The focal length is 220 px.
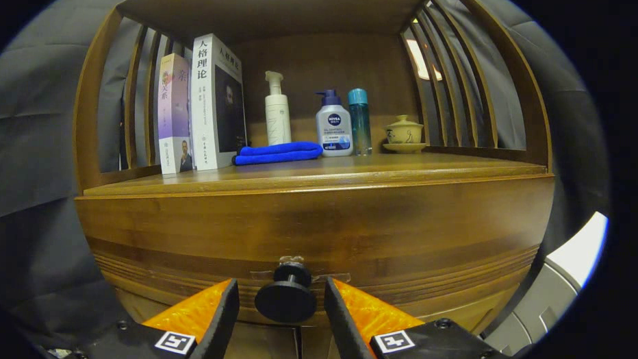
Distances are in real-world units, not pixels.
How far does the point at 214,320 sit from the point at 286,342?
0.474ft

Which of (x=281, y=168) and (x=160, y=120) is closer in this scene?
(x=281, y=168)

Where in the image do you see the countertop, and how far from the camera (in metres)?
(321,175), 0.164 metres

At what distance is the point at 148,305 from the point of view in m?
0.173

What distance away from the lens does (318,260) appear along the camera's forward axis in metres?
0.161

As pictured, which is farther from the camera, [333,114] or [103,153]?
[103,153]

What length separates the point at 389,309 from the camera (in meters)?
0.095

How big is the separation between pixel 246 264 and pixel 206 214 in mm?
58

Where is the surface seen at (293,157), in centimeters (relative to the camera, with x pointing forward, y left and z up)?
(34.2, 3.9, 3.8)

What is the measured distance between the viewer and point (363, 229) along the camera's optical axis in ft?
0.518

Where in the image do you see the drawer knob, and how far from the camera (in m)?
[286,301], 0.117 m

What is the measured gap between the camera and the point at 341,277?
0.162 m

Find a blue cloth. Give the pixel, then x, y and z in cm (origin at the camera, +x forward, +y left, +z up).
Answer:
(278, 153), at (34.5, 6.2, 4.8)

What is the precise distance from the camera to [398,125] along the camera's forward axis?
0.408 m

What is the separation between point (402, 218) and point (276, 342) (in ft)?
0.605

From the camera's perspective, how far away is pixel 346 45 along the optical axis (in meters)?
0.471

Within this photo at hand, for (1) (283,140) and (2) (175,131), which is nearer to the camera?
(2) (175,131)

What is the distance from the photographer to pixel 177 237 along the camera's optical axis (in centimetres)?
16.2

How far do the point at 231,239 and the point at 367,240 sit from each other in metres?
0.105

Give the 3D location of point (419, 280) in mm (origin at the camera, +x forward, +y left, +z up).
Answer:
(162, -91, -97)
